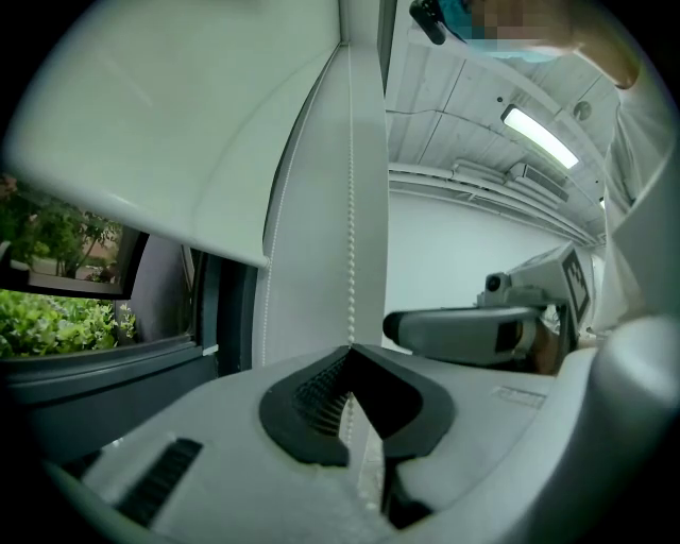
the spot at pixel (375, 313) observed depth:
25.2 centimeters
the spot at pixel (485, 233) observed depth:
176.1 centimeters
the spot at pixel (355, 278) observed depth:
26.3 centimeters
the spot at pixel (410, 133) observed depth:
130.1 centimeters
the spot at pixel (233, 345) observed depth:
22.3 centimeters
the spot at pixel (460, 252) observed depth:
175.0 centimeters
